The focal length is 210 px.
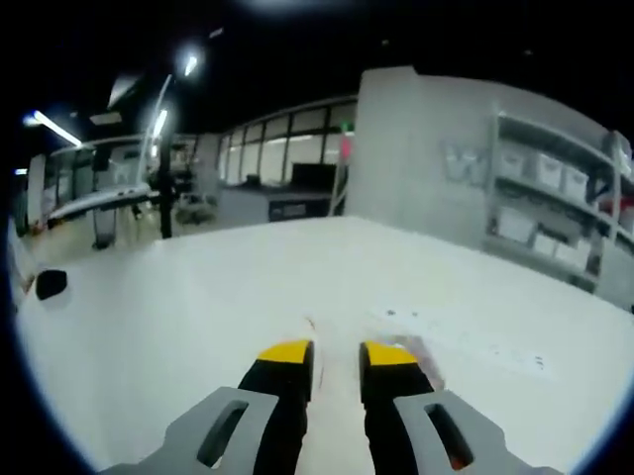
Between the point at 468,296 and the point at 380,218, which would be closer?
the point at 468,296

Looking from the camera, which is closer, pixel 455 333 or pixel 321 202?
pixel 455 333

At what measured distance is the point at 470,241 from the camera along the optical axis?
219.8cm

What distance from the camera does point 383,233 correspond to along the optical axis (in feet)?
2.361

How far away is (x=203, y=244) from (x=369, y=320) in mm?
379

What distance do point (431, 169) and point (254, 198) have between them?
221.0cm

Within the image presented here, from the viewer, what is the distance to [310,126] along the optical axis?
11.998ft

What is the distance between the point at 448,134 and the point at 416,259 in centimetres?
261.2

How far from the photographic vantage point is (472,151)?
2.055 meters

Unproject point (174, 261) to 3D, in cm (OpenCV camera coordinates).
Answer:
(-28.7, 3.1, 31.2)

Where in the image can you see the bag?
(413, 349)

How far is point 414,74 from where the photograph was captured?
207.8cm

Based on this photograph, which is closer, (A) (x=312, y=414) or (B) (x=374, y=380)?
(B) (x=374, y=380)

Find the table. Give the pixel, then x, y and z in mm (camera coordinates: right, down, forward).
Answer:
[178, 336], at (-157, 96, 161)

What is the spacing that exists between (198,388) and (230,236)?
425mm

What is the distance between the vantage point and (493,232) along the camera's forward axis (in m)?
1.825

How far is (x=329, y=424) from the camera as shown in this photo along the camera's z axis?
0.112m

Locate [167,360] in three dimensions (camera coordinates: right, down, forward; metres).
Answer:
(-0.150, 0.108, 0.128)

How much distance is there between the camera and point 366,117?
255.5cm
